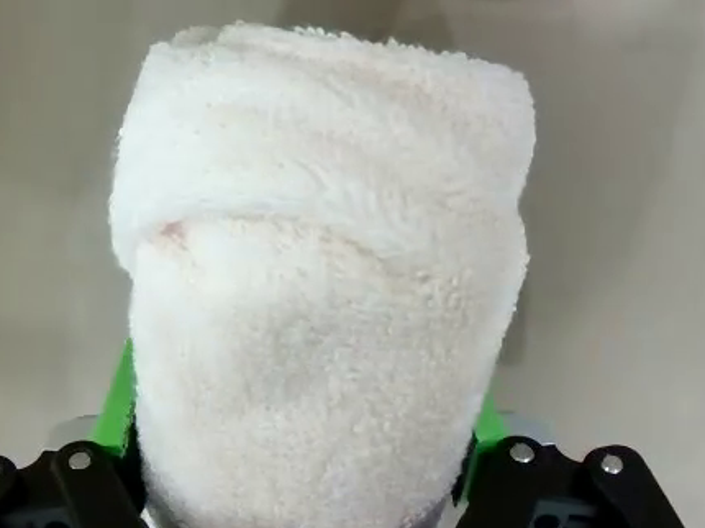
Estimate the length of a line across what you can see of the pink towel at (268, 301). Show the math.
Physical size ≈ 6.0 cm
Edges: (131, 294), (511, 315)
Size in pixels = √((511 − 131)² + (315 − 294)²) = 381 px
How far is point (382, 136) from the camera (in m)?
0.082
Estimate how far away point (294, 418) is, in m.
0.085
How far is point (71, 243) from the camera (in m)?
0.170
